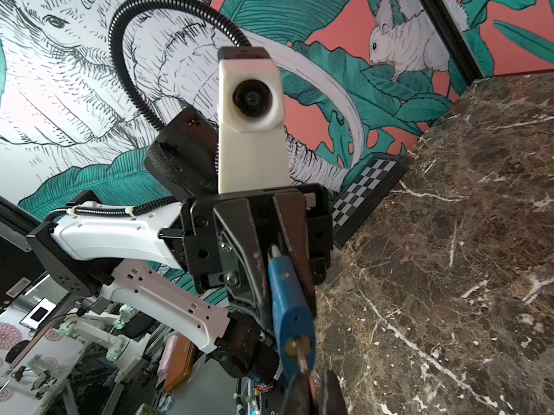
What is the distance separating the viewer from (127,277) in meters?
0.466

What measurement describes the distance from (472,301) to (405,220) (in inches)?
8.98

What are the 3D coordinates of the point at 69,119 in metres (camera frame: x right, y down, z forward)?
(-0.446, -0.177, 0.699)

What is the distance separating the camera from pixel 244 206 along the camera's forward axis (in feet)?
0.576

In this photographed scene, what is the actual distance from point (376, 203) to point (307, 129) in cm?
24.9

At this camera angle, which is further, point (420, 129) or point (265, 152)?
point (420, 129)

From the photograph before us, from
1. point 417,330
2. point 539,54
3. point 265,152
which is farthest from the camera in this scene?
point 539,54

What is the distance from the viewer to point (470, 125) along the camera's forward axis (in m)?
0.580

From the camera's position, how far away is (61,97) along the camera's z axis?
685 millimetres

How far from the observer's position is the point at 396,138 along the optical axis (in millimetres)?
764

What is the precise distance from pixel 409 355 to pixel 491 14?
2.151 feet

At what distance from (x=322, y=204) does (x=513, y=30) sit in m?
0.650

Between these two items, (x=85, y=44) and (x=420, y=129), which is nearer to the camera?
(x=85, y=44)

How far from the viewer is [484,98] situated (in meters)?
0.604

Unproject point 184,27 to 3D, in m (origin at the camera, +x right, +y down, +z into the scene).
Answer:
(-0.192, -0.357, 0.661)

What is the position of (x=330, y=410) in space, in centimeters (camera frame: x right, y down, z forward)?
(1.3, 4.7, 6.8)

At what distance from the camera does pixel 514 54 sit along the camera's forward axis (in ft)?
1.896

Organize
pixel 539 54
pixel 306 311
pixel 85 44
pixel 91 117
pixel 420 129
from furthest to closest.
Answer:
pixel 420 129 → pixel 91 117 → pixel 85 44 → pixel 539 54 → pixel 306 311

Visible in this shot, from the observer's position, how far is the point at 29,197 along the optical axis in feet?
2.452

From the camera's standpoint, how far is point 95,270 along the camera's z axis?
1.451 ft

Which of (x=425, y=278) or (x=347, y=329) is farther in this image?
(x=347, y=329)

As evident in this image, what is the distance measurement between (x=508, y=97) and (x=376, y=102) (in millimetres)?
287

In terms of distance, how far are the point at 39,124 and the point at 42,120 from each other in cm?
1.1
